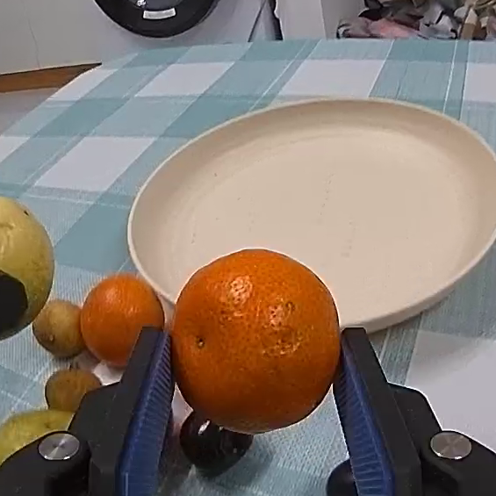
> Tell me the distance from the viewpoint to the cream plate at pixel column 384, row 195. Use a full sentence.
The image puts the cream plate at pixel column 384, row 195 at a depth of 292 mm.
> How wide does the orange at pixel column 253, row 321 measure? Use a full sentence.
The orange at pixel column 253, row 321 is roughly 36 mm across.
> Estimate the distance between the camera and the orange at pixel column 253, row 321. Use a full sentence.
From the lens, the orange at pixel column 253, row 321 is about 105 mm away.
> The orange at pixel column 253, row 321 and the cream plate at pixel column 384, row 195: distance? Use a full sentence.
In the real scene, the orange at pixel column 253, row 321 and the cream plate at pixel column 384, row 195 are separated by 203 mm, point to point.
